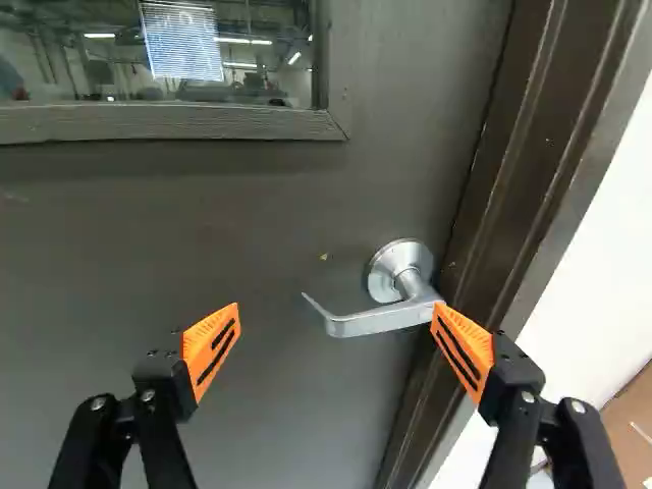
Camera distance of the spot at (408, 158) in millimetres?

From the look of it, the spot at (408, 158) is 229 mm from the camera.

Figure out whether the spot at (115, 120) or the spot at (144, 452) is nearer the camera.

Comparing how far the spot at (144, 452) and the spot at (115, 120) are from the camera, the nearer is the spot at (144, 452).

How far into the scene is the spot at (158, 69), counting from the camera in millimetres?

In this image, the depth of the spot at (158, 69) is roughly 159 mm.

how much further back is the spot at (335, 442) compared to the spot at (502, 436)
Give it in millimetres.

With the spot at (502, 436) set to zero depth, the spot at (335, 442) sits at 371 mm.

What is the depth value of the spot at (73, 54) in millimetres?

From the viewpoint of this photo, the spot at (73, 54) is 144 mm away.

